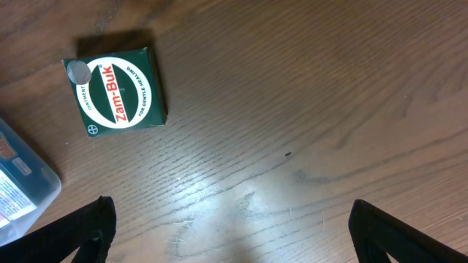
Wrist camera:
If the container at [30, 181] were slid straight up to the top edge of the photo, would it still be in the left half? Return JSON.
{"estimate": "yes"}

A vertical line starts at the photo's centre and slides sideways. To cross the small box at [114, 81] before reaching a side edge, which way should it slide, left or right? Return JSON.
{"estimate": "left"}

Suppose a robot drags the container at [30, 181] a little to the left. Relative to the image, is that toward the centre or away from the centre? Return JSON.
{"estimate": "away from the centre"}

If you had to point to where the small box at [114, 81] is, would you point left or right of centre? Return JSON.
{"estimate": "left"}

